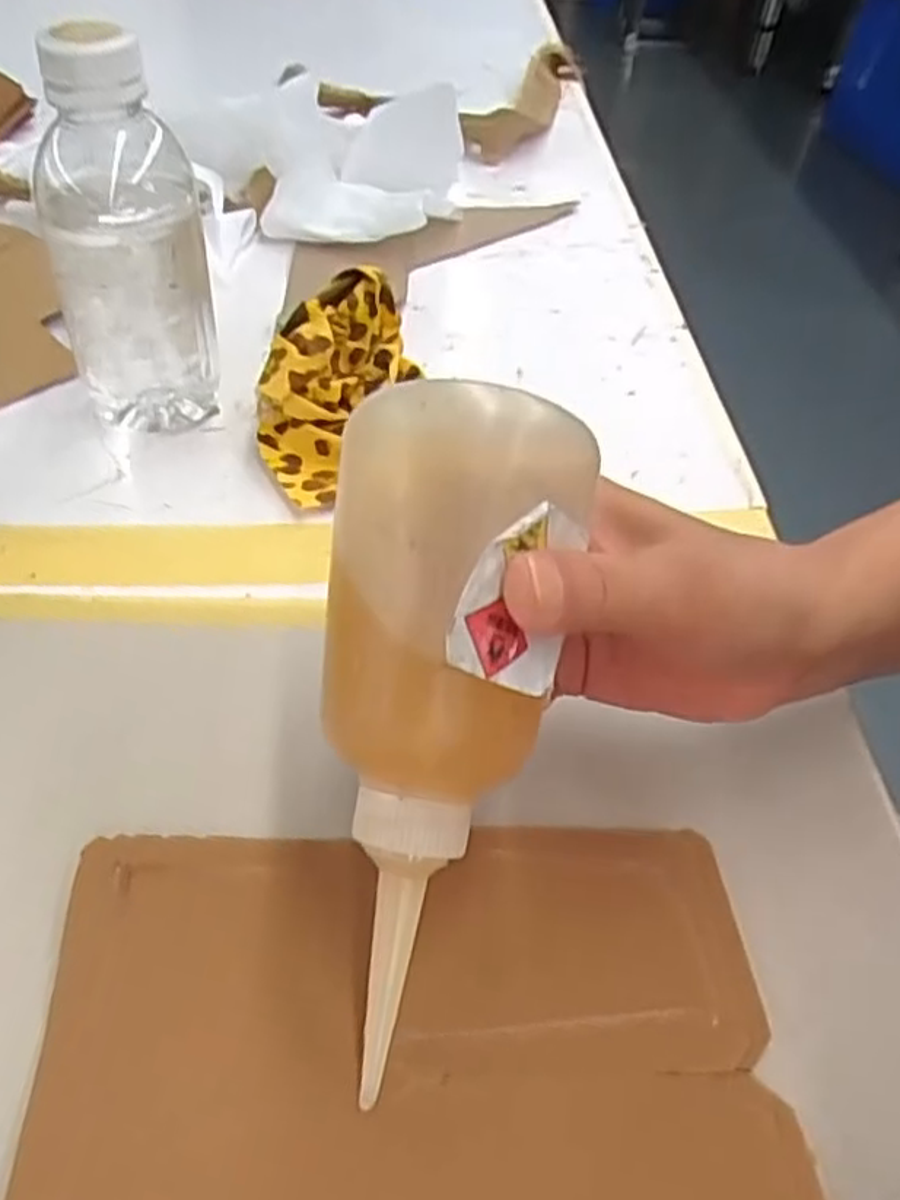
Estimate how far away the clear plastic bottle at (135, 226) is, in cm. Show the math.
Opposite edges: (86, 20), (156, 432)
Physical span ≈ 18.7 cm
Span in pixels = √((156 − 86)² + (432 − 20)²) = 418 px
Focal length ≈ 900 px
Depth = focal length × physical span / span in pixels = 900 × 18.7 / 418 = 40.3 cm
